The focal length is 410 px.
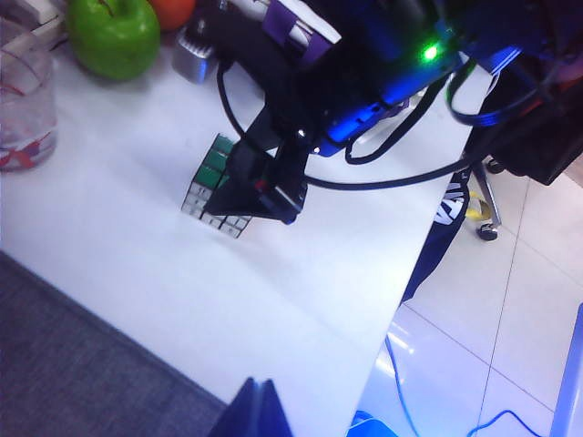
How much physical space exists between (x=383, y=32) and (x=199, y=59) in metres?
0.12

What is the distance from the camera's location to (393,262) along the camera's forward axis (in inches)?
17.55

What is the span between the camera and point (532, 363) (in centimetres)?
144.1

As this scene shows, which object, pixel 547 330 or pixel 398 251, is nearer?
pixel 398 251

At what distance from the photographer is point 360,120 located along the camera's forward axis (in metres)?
0.26

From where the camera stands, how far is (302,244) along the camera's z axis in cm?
41.0

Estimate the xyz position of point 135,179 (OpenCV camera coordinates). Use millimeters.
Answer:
(-146, -35, 369)

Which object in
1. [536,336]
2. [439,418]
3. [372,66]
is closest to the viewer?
[372,66]

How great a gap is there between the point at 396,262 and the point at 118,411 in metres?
0.29

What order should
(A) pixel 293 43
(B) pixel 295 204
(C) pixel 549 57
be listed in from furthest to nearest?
1. (A) pixel 293 43
2. (B) pixel 295 204
3. (C) pixel 549 57

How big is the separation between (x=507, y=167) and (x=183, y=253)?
1255mm

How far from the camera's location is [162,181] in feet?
1.24

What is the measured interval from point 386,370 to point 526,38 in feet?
3.79

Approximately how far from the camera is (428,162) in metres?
0.54

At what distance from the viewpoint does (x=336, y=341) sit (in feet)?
1.24

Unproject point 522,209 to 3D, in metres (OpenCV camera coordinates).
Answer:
(0.964, -0.042, 1.797)

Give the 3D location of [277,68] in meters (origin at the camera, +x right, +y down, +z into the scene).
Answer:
(-0.014, -0.097, 0.266)

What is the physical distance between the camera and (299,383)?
13.70 inches

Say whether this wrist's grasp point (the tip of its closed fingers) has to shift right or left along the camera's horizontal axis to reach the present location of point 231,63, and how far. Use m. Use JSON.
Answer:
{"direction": "left", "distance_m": 0.036}

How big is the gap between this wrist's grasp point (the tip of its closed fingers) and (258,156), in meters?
0.19

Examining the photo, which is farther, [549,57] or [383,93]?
[383,93]

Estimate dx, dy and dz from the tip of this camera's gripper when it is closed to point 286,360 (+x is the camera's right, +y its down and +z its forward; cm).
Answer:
(-0.2, 8.3, 25.7)

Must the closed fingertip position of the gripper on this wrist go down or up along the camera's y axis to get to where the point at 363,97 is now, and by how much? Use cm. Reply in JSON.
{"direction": "up", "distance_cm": 11.2}

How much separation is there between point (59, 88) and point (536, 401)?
1590 mm

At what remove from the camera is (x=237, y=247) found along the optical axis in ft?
1.25

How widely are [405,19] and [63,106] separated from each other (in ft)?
1.02

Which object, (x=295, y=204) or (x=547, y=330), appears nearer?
(x=295, y=204)
